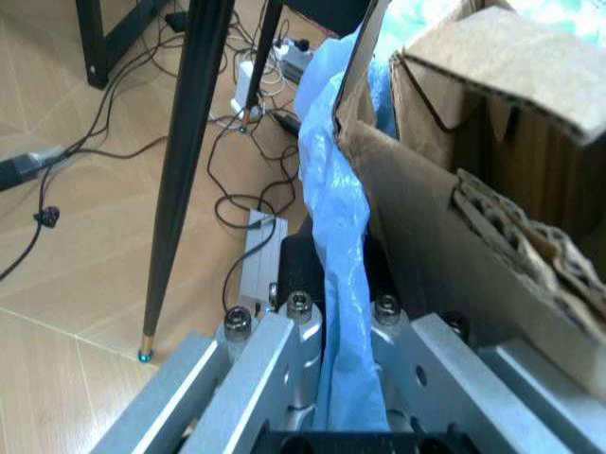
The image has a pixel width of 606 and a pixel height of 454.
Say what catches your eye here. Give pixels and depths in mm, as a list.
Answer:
- table leg (185, 170): 436 mm

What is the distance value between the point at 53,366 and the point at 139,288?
0.215 m

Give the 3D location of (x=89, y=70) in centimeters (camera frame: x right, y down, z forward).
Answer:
(-72.7, -42.2, 105.1)

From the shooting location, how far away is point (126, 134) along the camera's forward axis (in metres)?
1.044

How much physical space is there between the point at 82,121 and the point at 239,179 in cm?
52.6

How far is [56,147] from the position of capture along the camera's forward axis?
0.932m

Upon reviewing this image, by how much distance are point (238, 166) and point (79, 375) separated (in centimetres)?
68.1

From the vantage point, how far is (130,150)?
40.05 inches

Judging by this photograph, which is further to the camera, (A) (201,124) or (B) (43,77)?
(B) (43,77)

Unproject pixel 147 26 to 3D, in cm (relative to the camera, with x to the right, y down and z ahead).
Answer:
(-66.9, -68.3, 133.5)

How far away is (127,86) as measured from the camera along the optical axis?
1149mm

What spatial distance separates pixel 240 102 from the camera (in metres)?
1.259

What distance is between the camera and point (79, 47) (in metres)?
1.163

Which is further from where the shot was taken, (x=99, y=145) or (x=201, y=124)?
(x=99, y=145)

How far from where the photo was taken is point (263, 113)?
1325 millimetres

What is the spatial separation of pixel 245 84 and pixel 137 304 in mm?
734

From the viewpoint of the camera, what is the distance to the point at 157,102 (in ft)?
3.816
